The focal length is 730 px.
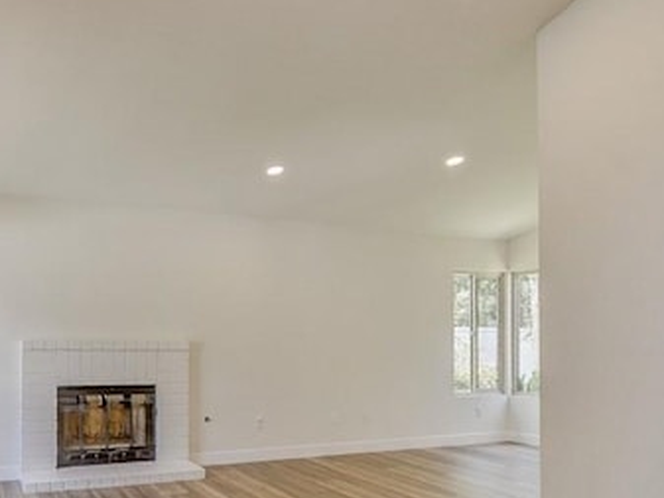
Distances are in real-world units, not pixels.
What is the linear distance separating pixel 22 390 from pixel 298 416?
2.76 metres

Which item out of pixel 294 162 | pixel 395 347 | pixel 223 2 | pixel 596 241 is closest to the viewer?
pixel 223 2

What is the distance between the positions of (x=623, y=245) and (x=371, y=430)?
14.1 ft

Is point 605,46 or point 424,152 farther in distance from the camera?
point 424,152

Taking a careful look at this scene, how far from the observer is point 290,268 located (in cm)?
744

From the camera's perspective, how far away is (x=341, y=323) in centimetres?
774

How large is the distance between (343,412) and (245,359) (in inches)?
50.4

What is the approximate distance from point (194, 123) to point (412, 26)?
65.2 inches

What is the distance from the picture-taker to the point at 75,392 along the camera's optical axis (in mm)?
5994

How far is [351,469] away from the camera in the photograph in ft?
22.2

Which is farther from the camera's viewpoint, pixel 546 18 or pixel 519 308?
pixel 519 308

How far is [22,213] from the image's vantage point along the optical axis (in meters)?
5.99

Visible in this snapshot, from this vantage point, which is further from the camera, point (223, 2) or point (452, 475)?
point (452, 475)

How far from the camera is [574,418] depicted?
4477 mm

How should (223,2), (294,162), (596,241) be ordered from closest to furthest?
(223,2) → (596,241) → (294,162)

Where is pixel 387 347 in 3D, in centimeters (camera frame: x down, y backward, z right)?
(106, -803, 57)

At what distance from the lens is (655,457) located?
402 centimetres

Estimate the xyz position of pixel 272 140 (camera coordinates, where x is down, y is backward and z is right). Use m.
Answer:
(-0.82, -5.46, -0.45)

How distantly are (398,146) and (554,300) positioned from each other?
1.91 m

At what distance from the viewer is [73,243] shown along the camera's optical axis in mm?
6204

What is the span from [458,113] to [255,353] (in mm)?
3109

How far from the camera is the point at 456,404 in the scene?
8.53 meters

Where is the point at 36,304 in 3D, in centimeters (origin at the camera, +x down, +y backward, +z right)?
(48, -600, -253)
